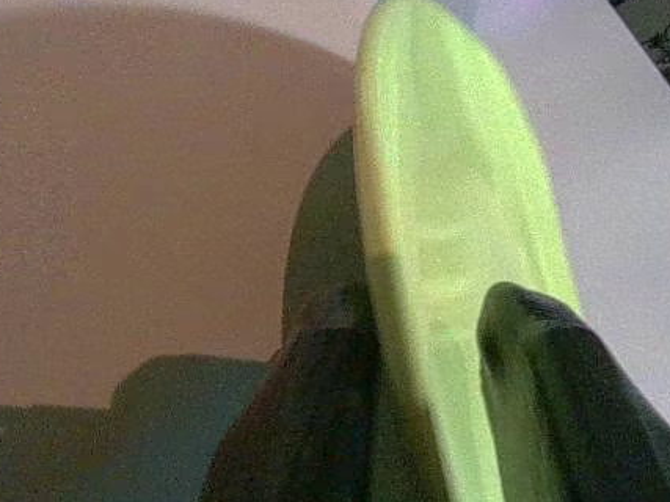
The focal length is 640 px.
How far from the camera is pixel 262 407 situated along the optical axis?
7.0cm

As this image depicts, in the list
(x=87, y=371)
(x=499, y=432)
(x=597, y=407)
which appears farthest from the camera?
(x=87, y=371)

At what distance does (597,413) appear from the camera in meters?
0.066

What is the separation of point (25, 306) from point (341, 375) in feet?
0.202

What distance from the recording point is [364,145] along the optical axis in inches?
3.74

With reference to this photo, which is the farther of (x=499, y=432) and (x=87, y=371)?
(x=87, y=371)

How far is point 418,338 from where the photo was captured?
0.083 metres

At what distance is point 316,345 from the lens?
74 millimetres

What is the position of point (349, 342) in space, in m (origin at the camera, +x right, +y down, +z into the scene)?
(0.002, 0.011, 0.075)

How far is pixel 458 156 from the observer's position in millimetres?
194

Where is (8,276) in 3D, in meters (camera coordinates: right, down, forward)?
(-0.052, 0.004, 0.107)

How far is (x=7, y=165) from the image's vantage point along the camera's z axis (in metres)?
0.116

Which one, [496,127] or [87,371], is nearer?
[87,371]

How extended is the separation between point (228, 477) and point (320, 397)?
0.012 meters

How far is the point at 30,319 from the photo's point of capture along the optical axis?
0.106 m

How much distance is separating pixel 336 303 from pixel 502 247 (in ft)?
0.446

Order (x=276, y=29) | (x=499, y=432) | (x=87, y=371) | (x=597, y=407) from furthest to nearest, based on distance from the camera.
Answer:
(x=276, y=29), (x=87, y=371), (x=499, y=432), (x=597, y=407)

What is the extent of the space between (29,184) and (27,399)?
1.52 inches

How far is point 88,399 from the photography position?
0.345ft

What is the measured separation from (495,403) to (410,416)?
16 millimetres

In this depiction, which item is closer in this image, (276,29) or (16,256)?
(16,256)

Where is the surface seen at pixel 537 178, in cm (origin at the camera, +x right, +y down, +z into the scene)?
(7.8, -2.8, 24.1)
